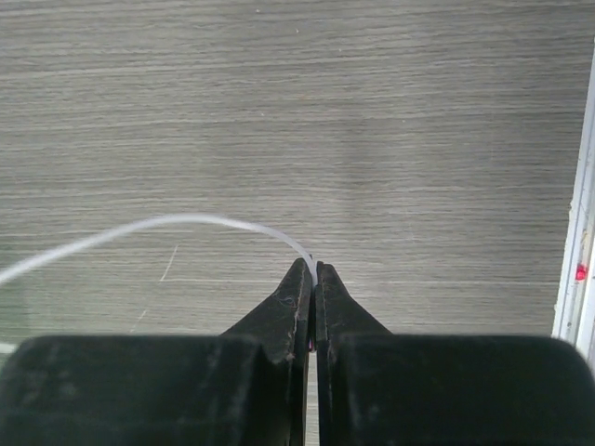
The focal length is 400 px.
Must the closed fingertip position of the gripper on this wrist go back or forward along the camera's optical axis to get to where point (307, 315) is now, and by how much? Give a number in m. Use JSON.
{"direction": "back", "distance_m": 0.053}

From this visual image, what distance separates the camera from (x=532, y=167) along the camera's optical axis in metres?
0.21

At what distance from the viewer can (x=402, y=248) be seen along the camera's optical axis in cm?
23.5

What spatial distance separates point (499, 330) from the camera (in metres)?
0.24

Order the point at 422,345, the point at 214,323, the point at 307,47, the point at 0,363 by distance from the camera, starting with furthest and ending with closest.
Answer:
1. the point at 0,363
2. the point at 214,323
3. the point at 307,47
4. the point at 422,345

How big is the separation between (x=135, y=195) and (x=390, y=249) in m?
0.16

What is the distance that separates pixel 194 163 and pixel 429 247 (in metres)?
0.15

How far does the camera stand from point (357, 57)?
0.699 feet

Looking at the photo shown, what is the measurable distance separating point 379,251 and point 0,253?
9.74 inches

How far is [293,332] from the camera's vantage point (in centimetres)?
8.2

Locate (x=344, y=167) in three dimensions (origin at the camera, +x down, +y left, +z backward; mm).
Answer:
(-31, -27, -228)

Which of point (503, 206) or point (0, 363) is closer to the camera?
point (503, 206)

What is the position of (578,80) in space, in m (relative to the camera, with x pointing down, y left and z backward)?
(-0.074, -0.147, -0.199)

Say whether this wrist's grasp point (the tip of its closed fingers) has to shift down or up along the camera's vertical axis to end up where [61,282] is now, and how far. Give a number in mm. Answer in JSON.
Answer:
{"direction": "down", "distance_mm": 22}

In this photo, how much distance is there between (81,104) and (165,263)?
0.347ft

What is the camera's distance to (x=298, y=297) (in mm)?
104

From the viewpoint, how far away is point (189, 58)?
0.23 meters

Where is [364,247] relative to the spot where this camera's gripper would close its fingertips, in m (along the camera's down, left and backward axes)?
(-0.003, -0.035, -0.089)

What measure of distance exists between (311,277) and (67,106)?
7.99 inches

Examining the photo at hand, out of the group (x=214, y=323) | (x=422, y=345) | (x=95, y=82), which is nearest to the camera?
(x=422, y=345)

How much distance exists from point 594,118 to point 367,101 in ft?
0.42

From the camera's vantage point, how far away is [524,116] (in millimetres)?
208

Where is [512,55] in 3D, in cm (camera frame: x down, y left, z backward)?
(-8.7, -11.2, -20.2)

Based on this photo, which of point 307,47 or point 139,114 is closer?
point 307,47

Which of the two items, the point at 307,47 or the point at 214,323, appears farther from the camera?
the point at 214,323

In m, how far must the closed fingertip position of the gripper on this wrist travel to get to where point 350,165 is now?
0.10

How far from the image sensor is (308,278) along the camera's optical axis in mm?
122
